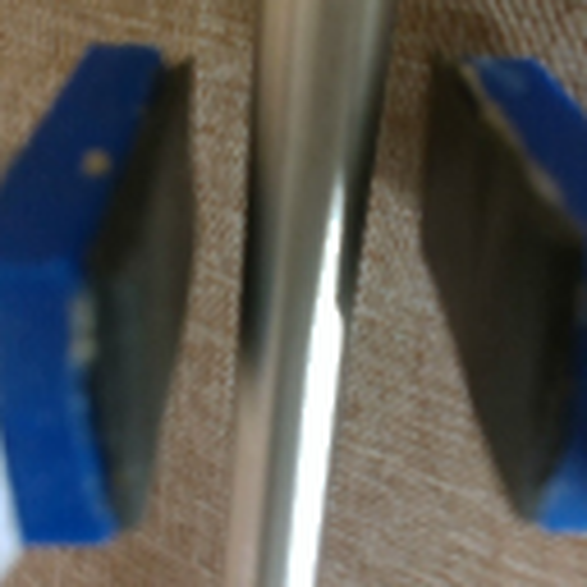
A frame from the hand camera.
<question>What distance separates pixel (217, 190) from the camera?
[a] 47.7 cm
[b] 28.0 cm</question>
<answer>[b] 28.0 cm</answer>
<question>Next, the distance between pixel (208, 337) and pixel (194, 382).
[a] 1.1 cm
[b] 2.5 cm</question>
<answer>[b] 2.5 cm</answer>
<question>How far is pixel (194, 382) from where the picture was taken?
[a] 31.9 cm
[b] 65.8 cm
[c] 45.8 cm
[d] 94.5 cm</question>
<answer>[a] 31.9 cm</answer>
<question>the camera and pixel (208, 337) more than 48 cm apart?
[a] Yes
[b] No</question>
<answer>[b] No</answer>
